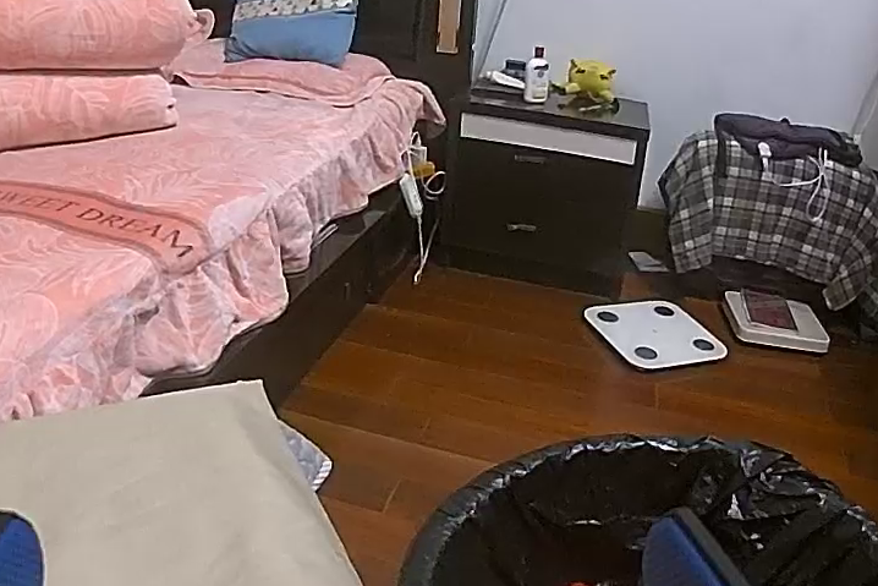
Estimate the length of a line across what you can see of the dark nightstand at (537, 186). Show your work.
Actual size ≈ 49.3 cm
Edges: (449, 178), (636, 196)
Apparent size = √((636 - 449)² + (196 - 178)²) = 188 px
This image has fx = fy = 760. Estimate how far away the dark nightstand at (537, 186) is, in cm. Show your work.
Depth = focal length × actual size / apparent size = 760 × 49.3 / 188 = 199.3 cm
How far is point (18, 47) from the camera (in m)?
1.31
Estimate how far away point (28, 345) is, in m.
0.80
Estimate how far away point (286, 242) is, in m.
1.35
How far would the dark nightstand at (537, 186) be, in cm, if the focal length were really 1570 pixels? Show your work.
Depth = focal length × actual size / apparent size = 1570 × 49.3 / 188 = 411.7 cm
